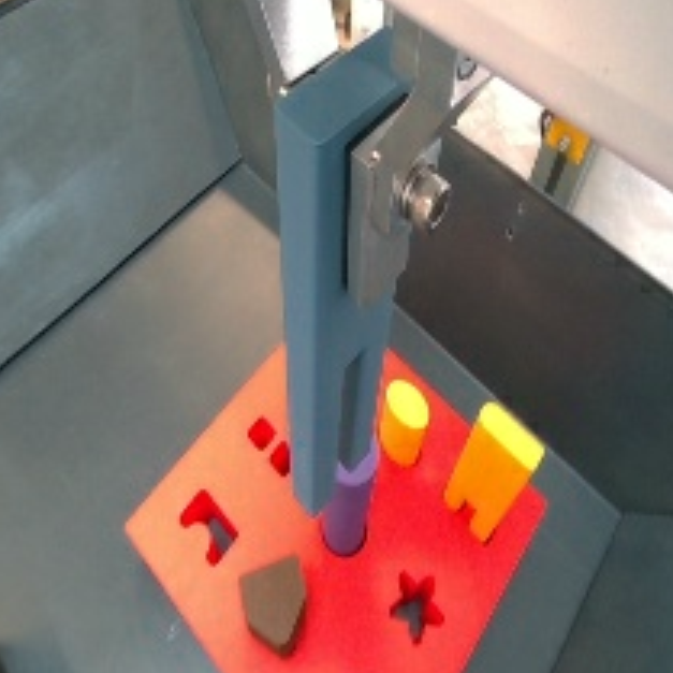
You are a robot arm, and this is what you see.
By my estimate, the spot at pixel <66, 291> is 19.7 in from the camera.
The board at <194, 465> is at a depth of 15.4 in.
A straight line from the spot at pixel <43, 152> to the board at <194, 465> would be 11.6 in long.
Comparing the spot at pixel <198, 146> with the spot at pixel <529, 429>, the object at greater depth is the spot at pixel <198, 146>.
The camera sees the spot at pixel <43, 152> at a depth of 19.2 in.
The distance of the spot at pixel <268, 330> from the spot at pixel <66, 291> is about 8.2 in.
